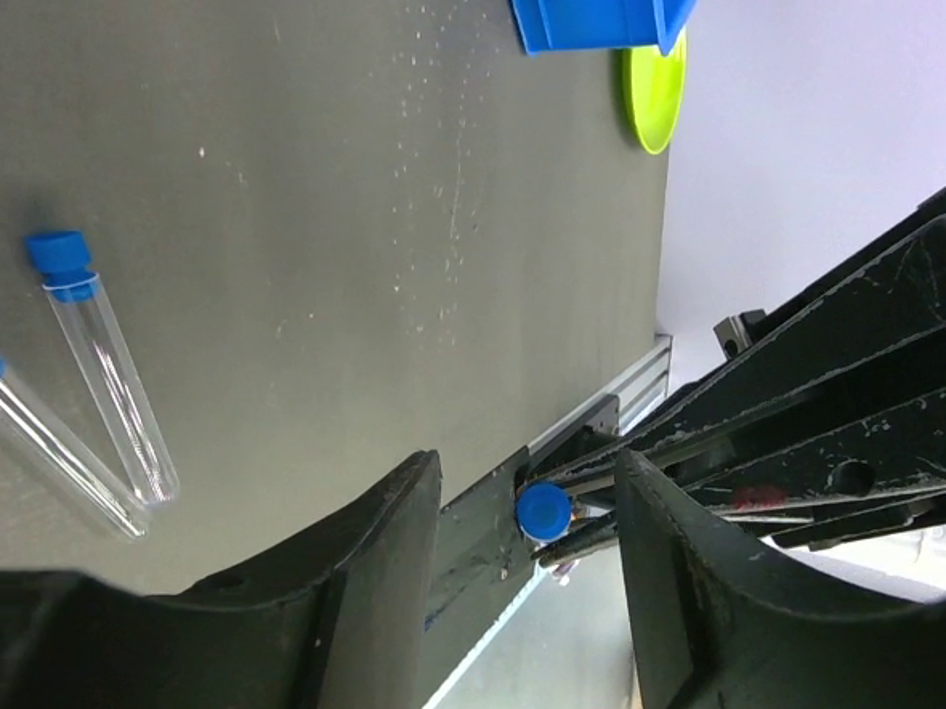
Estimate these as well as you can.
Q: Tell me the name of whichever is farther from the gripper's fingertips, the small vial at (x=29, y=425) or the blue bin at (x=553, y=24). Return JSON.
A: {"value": "blue bin"}
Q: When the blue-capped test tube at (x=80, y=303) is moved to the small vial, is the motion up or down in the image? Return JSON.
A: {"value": "down"}
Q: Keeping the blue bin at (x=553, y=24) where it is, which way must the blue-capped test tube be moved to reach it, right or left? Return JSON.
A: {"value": "right"}
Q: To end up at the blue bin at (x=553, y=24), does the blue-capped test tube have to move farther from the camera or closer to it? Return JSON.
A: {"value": "farther"}
